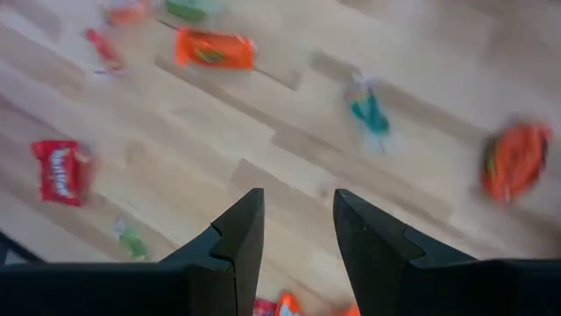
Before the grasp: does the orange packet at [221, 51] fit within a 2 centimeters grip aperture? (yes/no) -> no
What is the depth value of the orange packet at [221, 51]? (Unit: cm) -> about 27 centimeters
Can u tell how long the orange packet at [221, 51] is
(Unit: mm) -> about 80 millimeters
